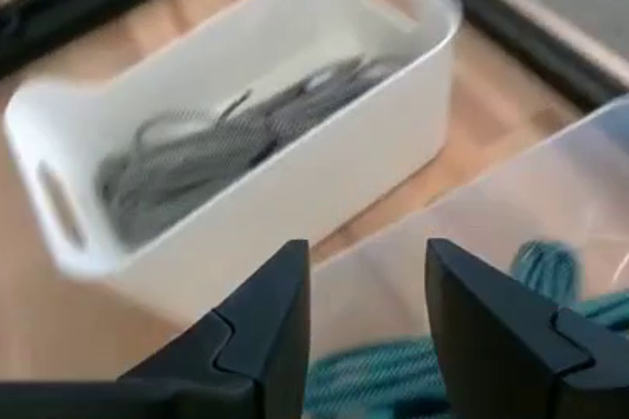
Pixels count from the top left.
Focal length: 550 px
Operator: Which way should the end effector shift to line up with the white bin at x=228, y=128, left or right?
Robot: Left.
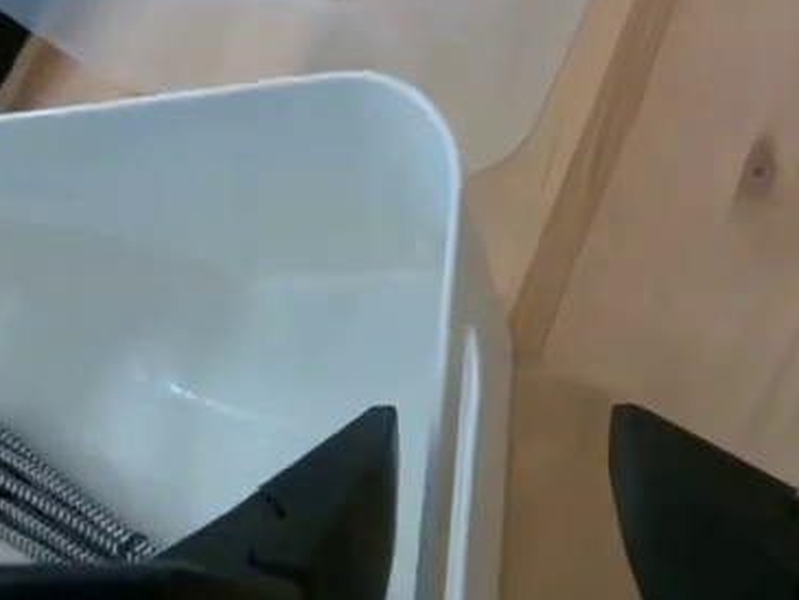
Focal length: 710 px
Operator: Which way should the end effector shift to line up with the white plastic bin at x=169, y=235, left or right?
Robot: Left.
